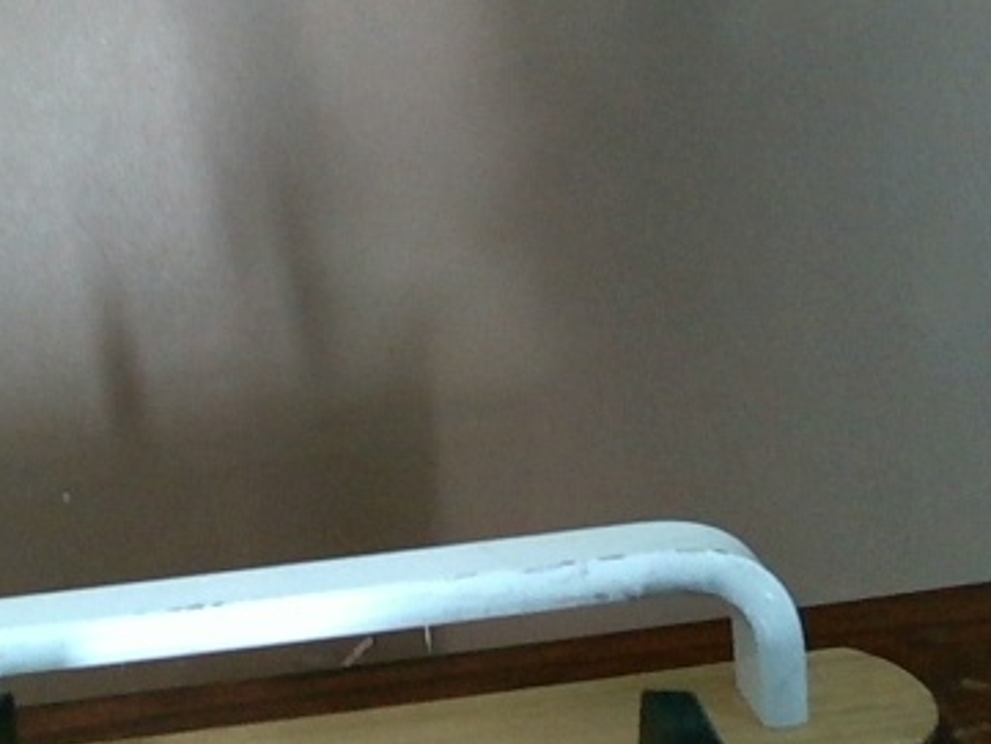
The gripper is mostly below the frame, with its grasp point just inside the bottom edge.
Please say distance from gripper finger tip until the handle located at 599,566. Roughly is fine. Answer in a sentence.
=> From the end effector fingertips to the handle located at 599,566 it is 5 centimetres.
